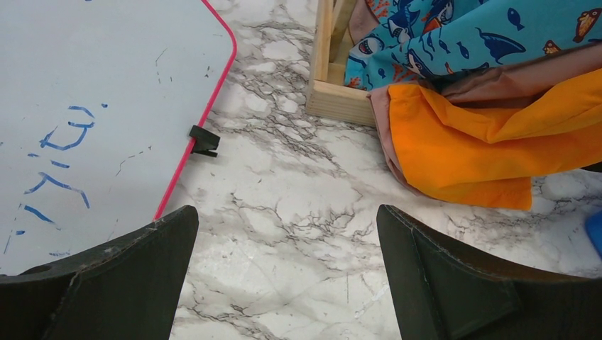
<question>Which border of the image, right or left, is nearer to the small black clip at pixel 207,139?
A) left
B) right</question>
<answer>A) left</answer>
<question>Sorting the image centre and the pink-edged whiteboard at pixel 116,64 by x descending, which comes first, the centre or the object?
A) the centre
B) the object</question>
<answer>A) the centre</answer>
